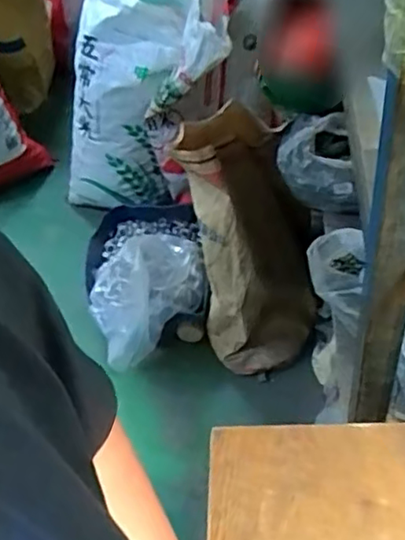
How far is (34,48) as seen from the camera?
80.96 inches

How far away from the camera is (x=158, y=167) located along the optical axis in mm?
1649

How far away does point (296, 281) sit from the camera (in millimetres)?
1383

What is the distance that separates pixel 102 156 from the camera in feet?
5.50

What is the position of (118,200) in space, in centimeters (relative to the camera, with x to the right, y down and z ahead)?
(-23.3, -19.3, 178.5)

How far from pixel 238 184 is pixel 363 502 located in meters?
0.81

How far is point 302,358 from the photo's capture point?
1.44 metres

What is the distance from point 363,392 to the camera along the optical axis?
61.3cm

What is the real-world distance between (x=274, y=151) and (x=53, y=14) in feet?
3.88

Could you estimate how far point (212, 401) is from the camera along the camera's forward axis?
1433 mm

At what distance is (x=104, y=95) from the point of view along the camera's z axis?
1.56m

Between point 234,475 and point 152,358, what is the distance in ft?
3.19

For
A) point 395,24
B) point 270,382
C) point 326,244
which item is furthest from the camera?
point 270,382

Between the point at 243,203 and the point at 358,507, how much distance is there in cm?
81.5

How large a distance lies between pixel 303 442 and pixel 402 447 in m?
0.09

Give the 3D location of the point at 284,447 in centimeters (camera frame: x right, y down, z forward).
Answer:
(7.4, 16.1, 54.8)

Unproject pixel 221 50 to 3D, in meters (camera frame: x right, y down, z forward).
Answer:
(0.042, -0.446, 1.302)

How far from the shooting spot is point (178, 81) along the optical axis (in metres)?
1.42

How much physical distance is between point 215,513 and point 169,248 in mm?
1014

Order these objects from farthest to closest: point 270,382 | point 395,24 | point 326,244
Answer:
point 270,382 → point 326,244 → point 395,24

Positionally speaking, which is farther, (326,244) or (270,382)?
(270,382)

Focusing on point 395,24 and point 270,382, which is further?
point 270,382
